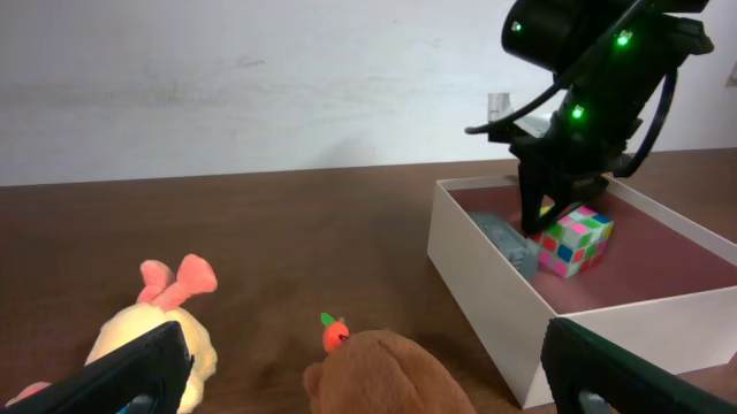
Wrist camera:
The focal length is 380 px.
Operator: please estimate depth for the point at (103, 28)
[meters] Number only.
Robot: 0.481
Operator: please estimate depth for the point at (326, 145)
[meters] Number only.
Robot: 0.615
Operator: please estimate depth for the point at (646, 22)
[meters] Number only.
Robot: 0.254
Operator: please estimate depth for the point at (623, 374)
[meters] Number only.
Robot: 0.067
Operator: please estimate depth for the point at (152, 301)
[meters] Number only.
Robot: 0.254
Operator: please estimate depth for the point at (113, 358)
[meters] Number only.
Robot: 0.071
